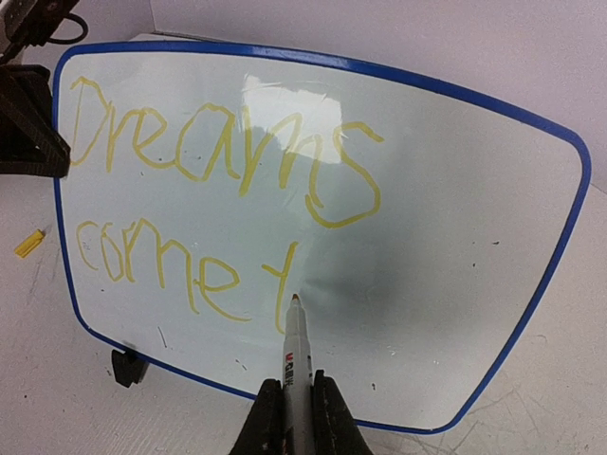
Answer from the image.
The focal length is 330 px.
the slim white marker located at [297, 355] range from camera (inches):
4
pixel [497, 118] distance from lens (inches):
5
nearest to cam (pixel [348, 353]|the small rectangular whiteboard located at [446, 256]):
small rectangular whiteboard located at [446, 256]
